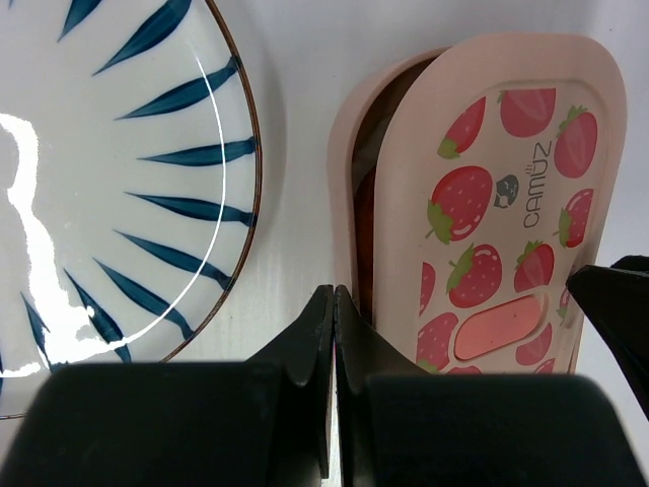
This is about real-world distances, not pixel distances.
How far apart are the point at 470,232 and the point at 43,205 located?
0.501 ft

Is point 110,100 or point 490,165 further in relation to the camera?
point 110,100

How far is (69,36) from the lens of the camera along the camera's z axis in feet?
0.430

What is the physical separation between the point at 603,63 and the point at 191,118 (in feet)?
0.444

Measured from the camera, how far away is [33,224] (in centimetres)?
14.8

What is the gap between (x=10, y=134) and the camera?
13.7cm

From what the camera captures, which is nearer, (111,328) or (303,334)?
(303,334)

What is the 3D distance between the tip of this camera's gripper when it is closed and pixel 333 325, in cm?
4.3

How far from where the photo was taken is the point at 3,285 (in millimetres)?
153

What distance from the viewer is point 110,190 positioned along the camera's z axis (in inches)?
5.88

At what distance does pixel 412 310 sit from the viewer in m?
0.122

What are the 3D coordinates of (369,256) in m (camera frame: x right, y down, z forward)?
(0.012, 0.004, 0.120)

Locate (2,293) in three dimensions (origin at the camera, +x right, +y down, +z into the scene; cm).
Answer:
(-12.8, 1.9, 15.3)

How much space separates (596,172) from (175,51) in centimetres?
15.0

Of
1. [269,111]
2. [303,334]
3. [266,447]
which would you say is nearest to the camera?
[266,447]

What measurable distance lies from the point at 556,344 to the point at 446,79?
0.366 ft

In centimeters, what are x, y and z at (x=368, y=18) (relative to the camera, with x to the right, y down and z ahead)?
(1.5, -8.8, 15.3)

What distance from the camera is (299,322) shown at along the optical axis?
0.351 feet

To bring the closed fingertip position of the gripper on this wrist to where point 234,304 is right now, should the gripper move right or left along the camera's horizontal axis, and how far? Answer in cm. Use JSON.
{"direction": "left", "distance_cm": 4.4}

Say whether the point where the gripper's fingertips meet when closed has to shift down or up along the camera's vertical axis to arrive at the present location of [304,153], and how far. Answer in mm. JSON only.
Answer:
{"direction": "up", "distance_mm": 57}

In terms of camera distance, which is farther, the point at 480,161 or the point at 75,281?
the point at 75,281

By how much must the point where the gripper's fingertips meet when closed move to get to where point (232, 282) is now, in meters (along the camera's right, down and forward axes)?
(-0.042, -0.003, 0.017)

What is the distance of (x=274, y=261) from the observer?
177 millimetres

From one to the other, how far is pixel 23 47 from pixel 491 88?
0.149 meters

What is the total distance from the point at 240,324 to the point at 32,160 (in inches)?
4.07

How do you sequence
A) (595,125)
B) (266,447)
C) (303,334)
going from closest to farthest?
1. (266,447)
2. (303,334)
3. (595,125)

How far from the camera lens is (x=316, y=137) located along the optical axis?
16.4 cm
